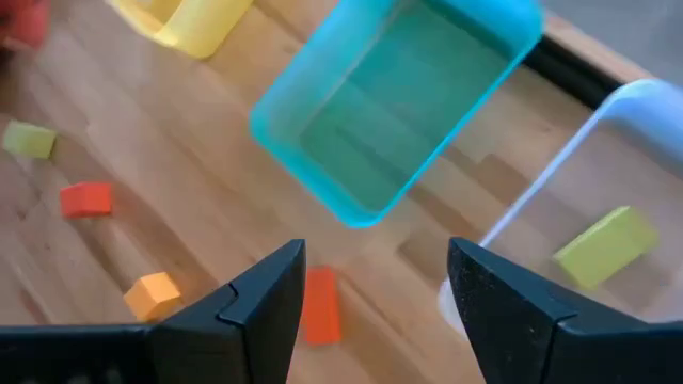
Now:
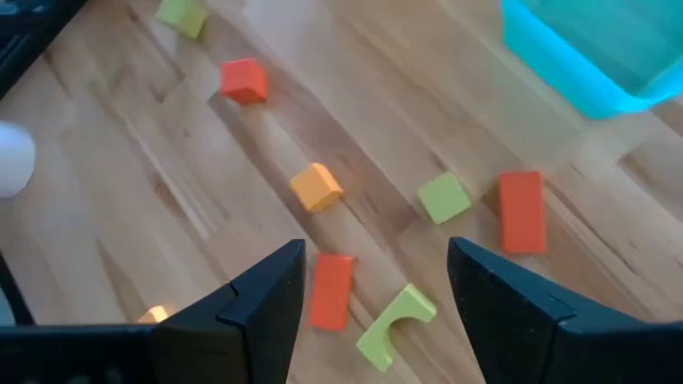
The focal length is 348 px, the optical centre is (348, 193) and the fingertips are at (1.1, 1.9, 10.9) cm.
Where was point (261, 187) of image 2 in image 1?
[114, 293]
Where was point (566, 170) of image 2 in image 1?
[356, 259]
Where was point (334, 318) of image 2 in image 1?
out of view
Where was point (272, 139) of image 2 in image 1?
[119, 248]
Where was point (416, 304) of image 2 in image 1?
out of view
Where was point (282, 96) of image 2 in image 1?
[125, 208]
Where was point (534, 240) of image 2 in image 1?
[327, 331]
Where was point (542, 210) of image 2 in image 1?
[335, 301]
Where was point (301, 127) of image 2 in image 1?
[143, 236]
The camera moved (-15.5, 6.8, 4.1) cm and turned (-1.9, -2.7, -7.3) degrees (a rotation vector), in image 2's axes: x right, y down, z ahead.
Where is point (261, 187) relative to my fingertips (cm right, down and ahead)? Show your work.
Match in image 1: (114, 293)
Lens distortion: small
Without the rotation = (114, 293) rotated by (1.9, 2.7, 7.3) degrees = (129, 250)
Parallax in x = 129 - 261 = -132 px
Pixels from centre = 129 - 348 = -219 px
Depth = (focal length * move right - pixels from centre * move ahead) / parallax = (348 * (-15.5) - (-219) * 4.1) / (-132) = (-5394 - (-897.9)) / (-132) = -4496.1 / (-132) = 34.1 cm
Right of the camera = (x - centre x) * depth / focal length = (261 - 348) * 34.1 / 348 = -8.5 cm
Down from the camera = (y - centre y) * depth / focal length = (187 - 193) * 34.1 / 348 = -0.6 cm
Offset = (right, down, depth) - fingertips = (-8.5, -0.6, 34.1) - (1.1, 1.9, 10.9) = (-9.6, -2.5, 23.2) cm
Between the fingers? no
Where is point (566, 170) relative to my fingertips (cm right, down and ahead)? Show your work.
Match in image 1: (356, 259)
Lens distortion: small
Without the rotation = (356, 259) rotated by (1.9, 2.7, 7.3) degrees = (365, 249)
Parallax in x = 365 - 566 = -201 px
Pixels from centre = 365 - 348 = 17 px
Depth = (focal length * move right - pixels from centre * move ahead) / parallax = (348 * (-15.5) - 17 * 4.1) / (-201) = (-5394 - 69.7) / (-201) = -5463.7 / (-201) = 27.2 cm
Right of the camera ~ 17.2 cm
Down from the camera ~ -1.9 cm
Offset = (right, down, depth) - fingertips = (17.2, -1.9, 27.2) - (1.1, 1.9, 10.9) = (16.1, -3.8, 16.3) cm
Between the fingers? no
